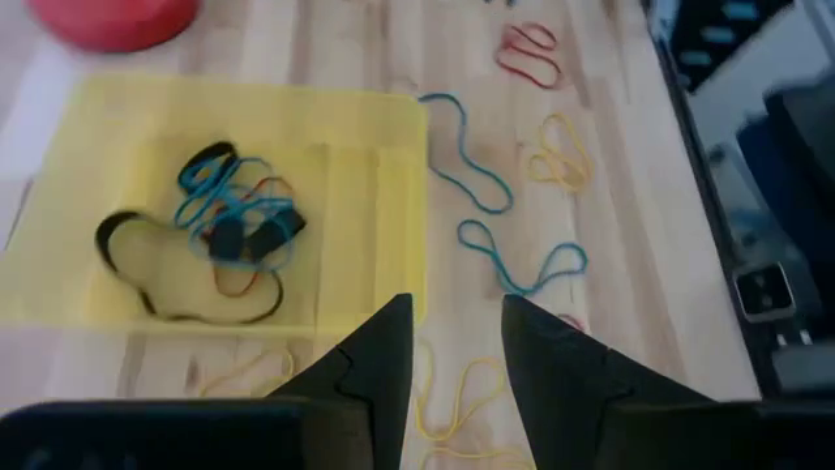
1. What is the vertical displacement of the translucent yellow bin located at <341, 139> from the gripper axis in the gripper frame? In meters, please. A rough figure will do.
up: 0.01 metres
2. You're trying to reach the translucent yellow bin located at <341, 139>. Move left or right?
left
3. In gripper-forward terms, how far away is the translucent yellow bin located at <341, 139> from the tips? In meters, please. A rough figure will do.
around 0.28 metres
